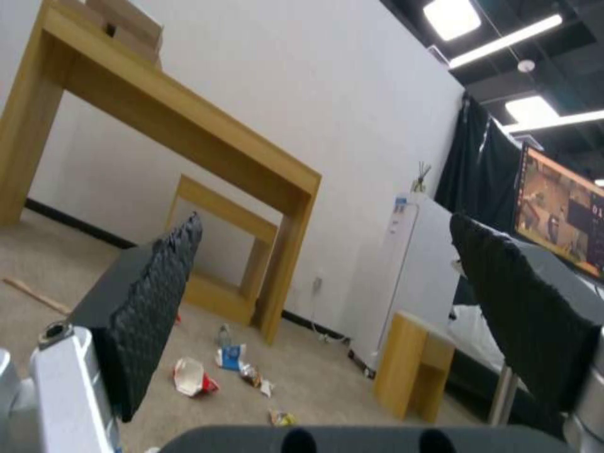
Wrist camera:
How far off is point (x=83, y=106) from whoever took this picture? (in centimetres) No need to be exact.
183 centimetres
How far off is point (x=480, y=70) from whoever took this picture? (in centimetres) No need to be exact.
550 centimetres
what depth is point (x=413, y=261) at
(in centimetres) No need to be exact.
209 centimetres
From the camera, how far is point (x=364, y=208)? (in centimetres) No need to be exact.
260 centimetres
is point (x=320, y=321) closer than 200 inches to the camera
yes
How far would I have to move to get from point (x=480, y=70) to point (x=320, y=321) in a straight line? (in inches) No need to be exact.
200 inches
